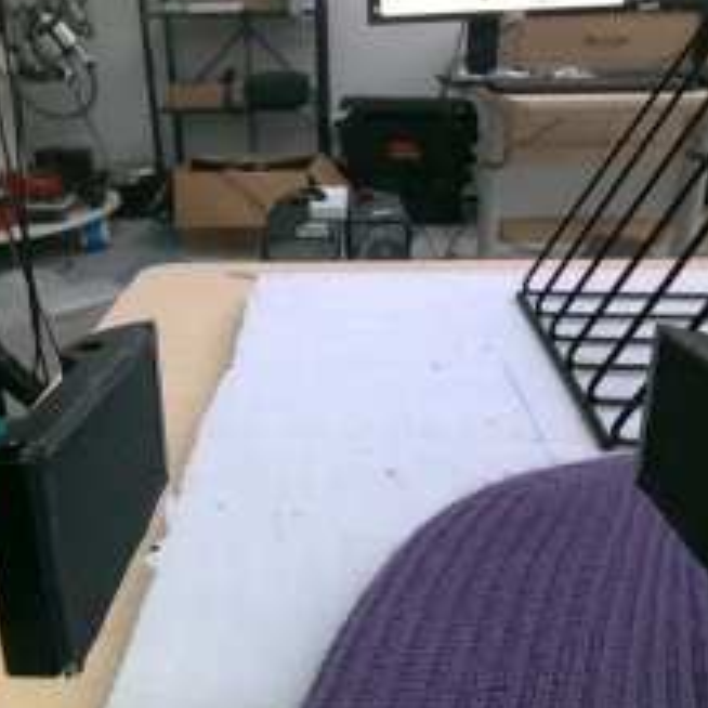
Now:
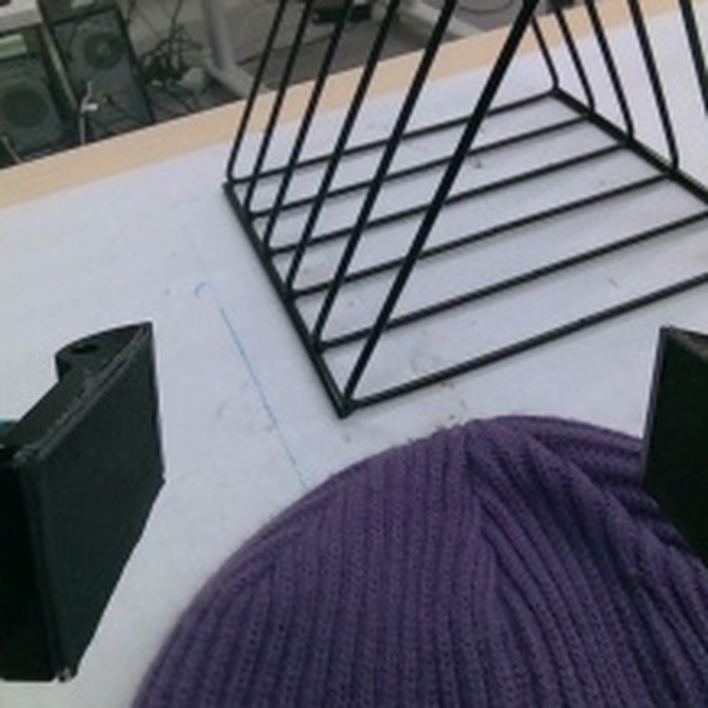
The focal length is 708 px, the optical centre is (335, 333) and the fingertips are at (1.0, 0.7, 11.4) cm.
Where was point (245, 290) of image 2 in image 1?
[527, 356]
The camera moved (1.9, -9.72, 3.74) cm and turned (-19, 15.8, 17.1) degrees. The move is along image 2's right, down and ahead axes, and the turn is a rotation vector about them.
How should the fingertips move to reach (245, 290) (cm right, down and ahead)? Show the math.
In image 1: (527, 356)
Lens distortion: small
Corrected for the turn = (527, 356) rotated by (19, -15.8, -17.1) degrees = (296, 90)
Parallax in y = 90 - 290 = -200 px
Pixels from centre = 90 - 333 = -243 px
Depth = (focal length * move down - pixels from centre * move ahead) / parallax = (708 * (-9.72) - (-243) * 3.74) / (-200) = (-6881.76 - (-908.82)) / (-200) = -5972.94 / (-200) = 29.9 cm
Right of the camera = (x - centre x) * depth / focal length = (245 - 335) * 29.9 / 708 = -3.8 cm
Down from the camera = (y - centre y) * depth / focal length = (290 - 333) * 29.9 / 708 = -1.8 cm
Offset = (right, down, depth) - fingertips = (-3.8, -1.8, 29.9) - (1.0, 0.7, 11.4) = (-4.8, -2.5, 18.5) cm
Is that point where the fingertips would close? no
